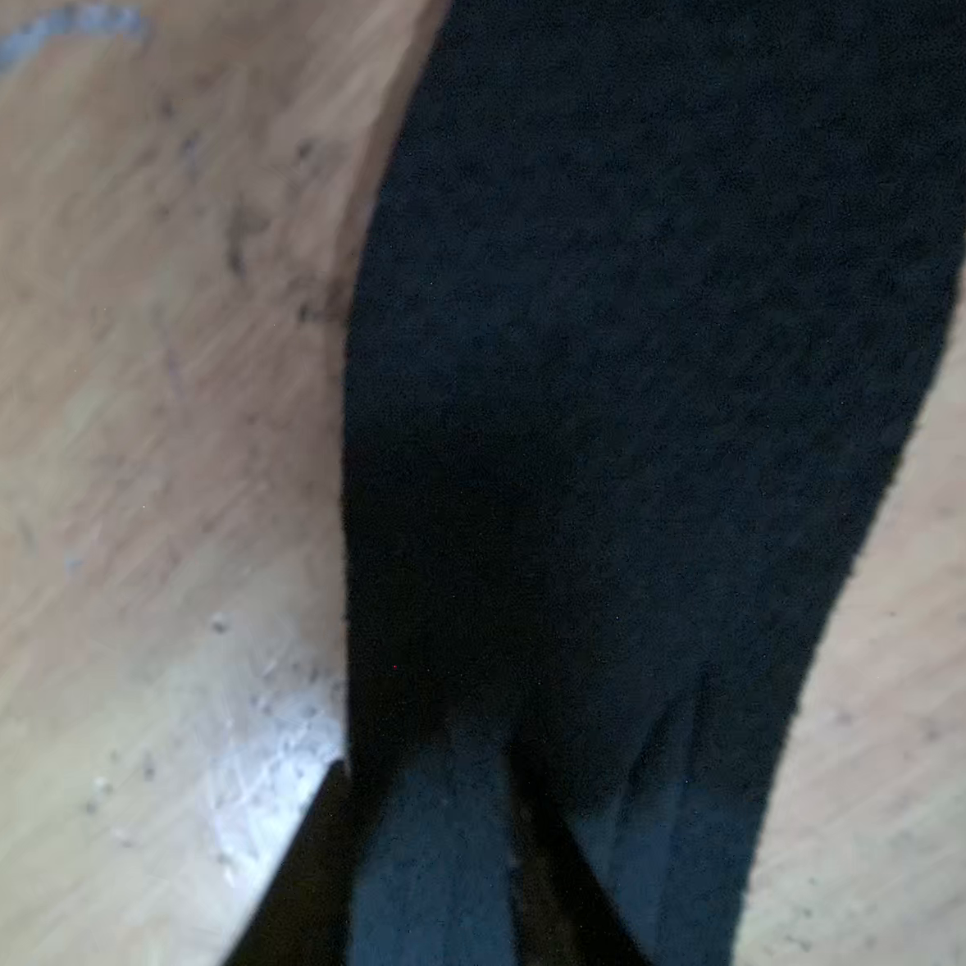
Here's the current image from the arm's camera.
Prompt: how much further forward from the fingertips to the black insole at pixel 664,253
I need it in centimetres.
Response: 1.9 cm

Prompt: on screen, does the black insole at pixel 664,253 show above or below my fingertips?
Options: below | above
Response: above

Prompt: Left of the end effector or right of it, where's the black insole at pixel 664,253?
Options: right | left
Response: right

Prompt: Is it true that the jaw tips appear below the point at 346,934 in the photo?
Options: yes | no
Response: no

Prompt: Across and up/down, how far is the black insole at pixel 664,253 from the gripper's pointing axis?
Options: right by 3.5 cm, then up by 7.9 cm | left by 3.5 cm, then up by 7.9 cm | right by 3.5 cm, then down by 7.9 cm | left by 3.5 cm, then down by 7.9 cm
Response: right by 3.5 cm, then up by 7.9 cm

